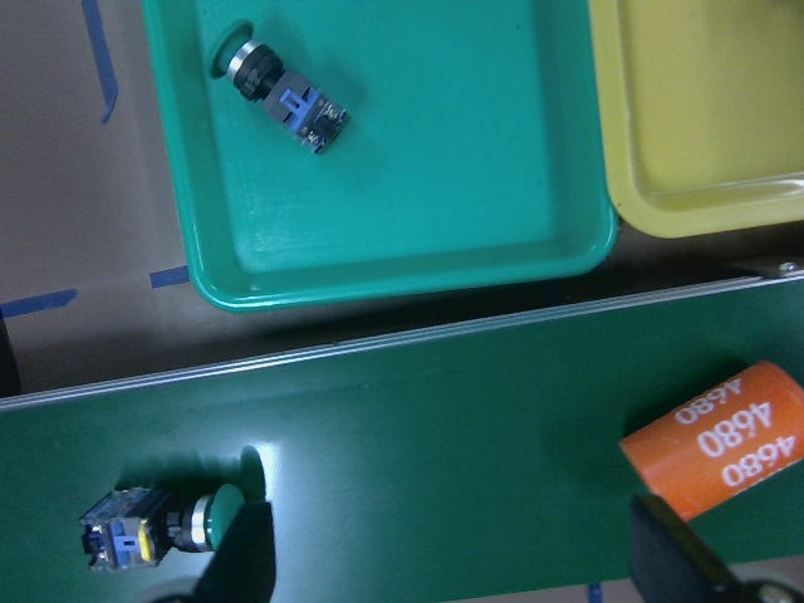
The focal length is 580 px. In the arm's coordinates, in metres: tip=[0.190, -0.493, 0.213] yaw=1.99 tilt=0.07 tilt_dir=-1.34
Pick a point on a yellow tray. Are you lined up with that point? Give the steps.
Yellow tray: at (701, 76)
Where the gripper would land: (446, 383)
Error right in the picture ≈ 0.150 m
Error up in the picture ≈ 0.166 m
Picture right, in the arm's axes = (cos(yaw), sin(yaw)) = (cos(1.99), sin(1.99)) = (-0.407, 0.913)
Picture up, in the arm's axes = (-sin(yaw), cos(yaw)) = (-0.913, -0.407)
Move = error right * picture right + error up * picture up = 0.150 * (-0.407, 0.913) + 0.166 * (-0.913, -0.407) = (-0.213, 0.069) m
New position = tip + move = (0.190, -0.493) + (-0.213, 0.069) = (-0.023, -0.424) m
Length of the move = sqrt((-0.213)^2 + 0.069^2) = 0.224 m
Lined up (within 0.02 m)? 0.224 >= 0.02, so no
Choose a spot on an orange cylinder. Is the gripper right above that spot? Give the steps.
Orange cylinder: at (738, 434)
Where the gripper would land: (446, 383)
Error right in the picture ≈ 0.126 m
Error up in the picture ≈ -0.011 m
Picture right, in the arm's axes = (cos(yaw), sin(yaw)) = (cos(1.99), sin(1.99)) = (-0.407, 0.913)
Picture up, in the arm's axes = (-sin(yaw), cos(yaw)) = (-0.913, -0.407)
Move = error right * picture right + error up * picture up = 0.126 * (-0.407, 0.913) + (-0.011) * (-0.913, -0.407) = (-0.041, 0.120) m
New position = tip + move = (0.190, -0.493) + (-0.041, 0.120) = (0.149, -0.373) m
Length of the move = sqrt((-0.041)^2 + 0.120^2) = 0.127 m
Lined up (within 0.02 m)? 0.127 >= 0.02, so no
